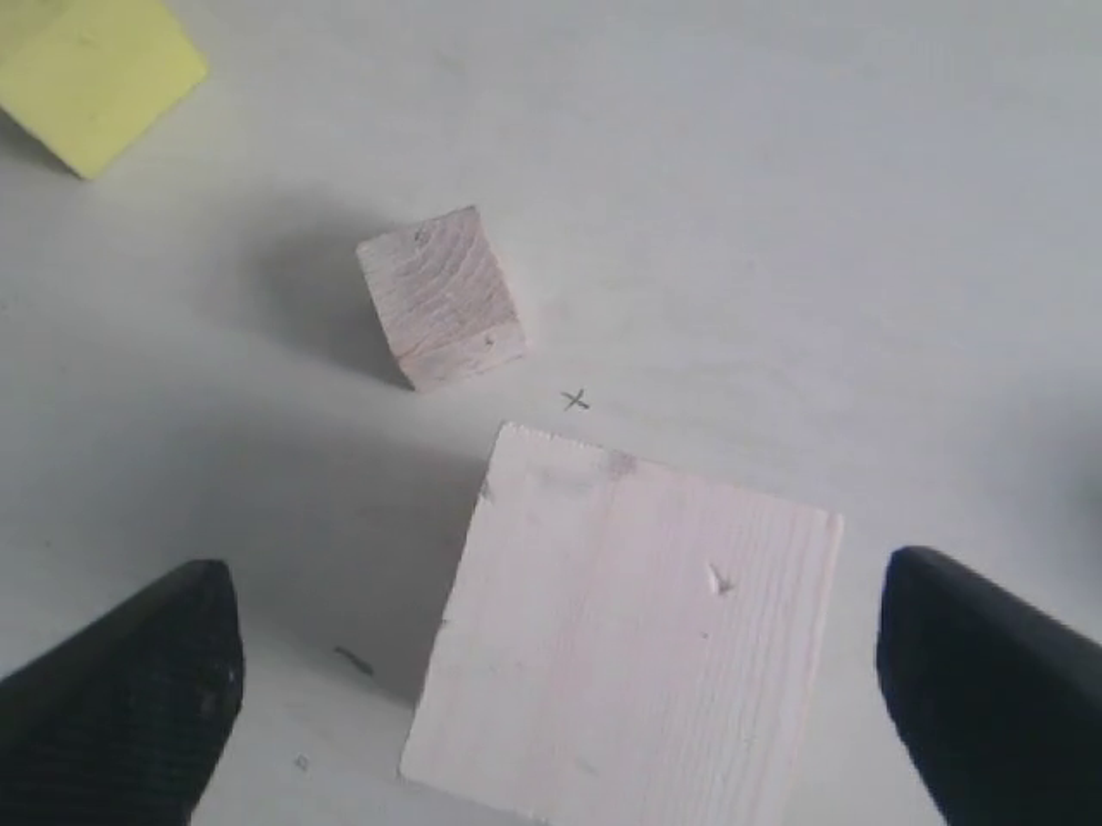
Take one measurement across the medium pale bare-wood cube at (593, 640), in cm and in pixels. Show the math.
Physical span ≈ 7.9 cm
Edges: (449, 600), (807, 701)
Span in the image = √((807 − 449)² + (701 − 600)²) = 372 px
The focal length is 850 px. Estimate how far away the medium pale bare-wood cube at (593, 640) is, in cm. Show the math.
Depth = focal length × physical span / span in the image = 850 × 7.9 / 372 = 18.1 cm
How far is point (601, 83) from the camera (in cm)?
31.3
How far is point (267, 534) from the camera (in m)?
0.272
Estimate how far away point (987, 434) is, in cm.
27.6
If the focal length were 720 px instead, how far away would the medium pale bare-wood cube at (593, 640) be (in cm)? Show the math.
Depth = focal length × physical span / span in the image = 720 × 7.9 / 372 = 15.3 cm
